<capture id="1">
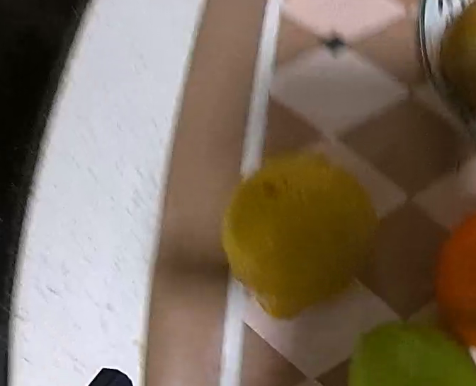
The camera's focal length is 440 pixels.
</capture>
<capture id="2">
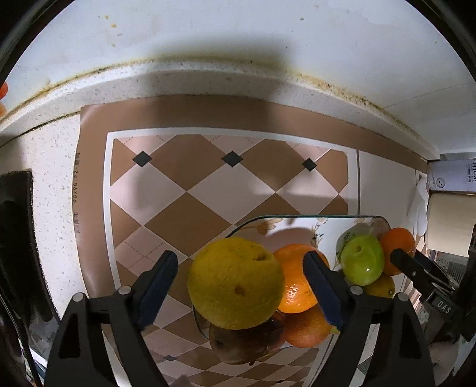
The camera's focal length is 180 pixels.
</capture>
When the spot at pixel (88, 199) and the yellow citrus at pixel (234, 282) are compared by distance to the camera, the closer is the yellow citrus at pixel (234, 282).
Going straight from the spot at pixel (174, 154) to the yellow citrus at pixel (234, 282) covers 4.6 inches.
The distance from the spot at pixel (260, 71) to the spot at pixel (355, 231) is 7.7 inches.
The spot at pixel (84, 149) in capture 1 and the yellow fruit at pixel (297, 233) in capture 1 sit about 6.0 inches from each other.
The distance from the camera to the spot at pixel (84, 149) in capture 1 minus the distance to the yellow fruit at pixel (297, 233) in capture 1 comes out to 3.8 inches.
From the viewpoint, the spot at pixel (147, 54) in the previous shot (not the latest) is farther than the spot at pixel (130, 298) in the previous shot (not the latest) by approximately 1.6 inches.
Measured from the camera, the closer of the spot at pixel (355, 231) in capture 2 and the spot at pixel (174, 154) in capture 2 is the spot at pixel (174, 154) in capture 2.
